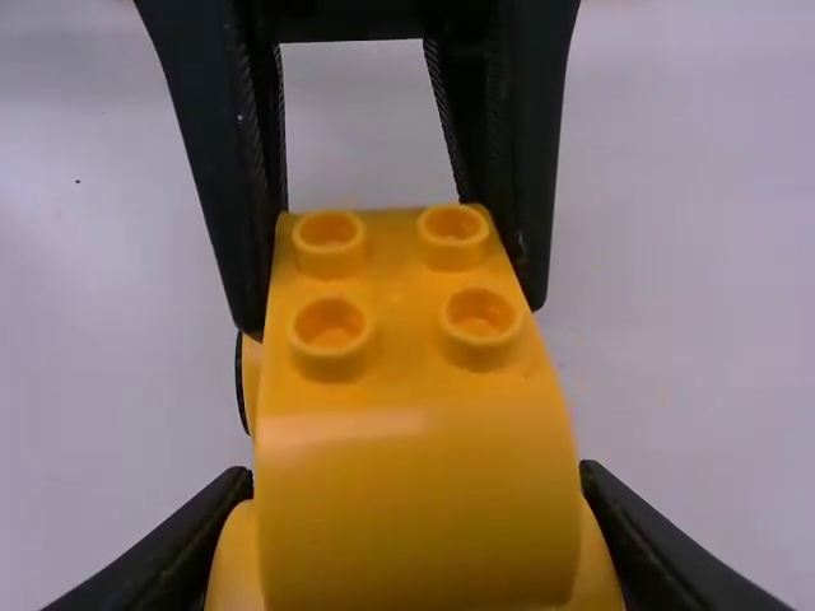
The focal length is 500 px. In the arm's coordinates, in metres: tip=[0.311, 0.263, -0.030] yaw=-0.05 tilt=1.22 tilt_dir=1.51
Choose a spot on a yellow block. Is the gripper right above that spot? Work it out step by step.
Yellow block: pixel (417, 483)
Going straight down, the gripper lands at: (412, 494)
Offset right in the picture ~ 0.000 m
Offset up in the picture ~ -0.018 m (measured in the arm's xy plane; from this camera angle, the point appears above the landing spot)
Picture right, in the arm's axes = (cos(yaw), sin(yaw)) = (cos(-0.05), sin(-0.05)) = (0.999, -0.050)
Picture up, in the arm's axes = (-sin(yaw), cos(yaw)) = (0.050, 0.999)
Move = offset right * picture right + offset up * picture up = 0.000 * (0.999, -0.050) + (-0.018) * (0.050, 0.999) = (-0.001, -0.018) m
Goal = tip + move = (0.311, 0.263) + (-0.001, -0.018) = (0.310, 0.245) m
Length of the move = sqrt((-0.001)**2 + (-0.018)**2) = 0.018 m
Lined up (within 0.02 m)? 0.018 < 0.02, so yes
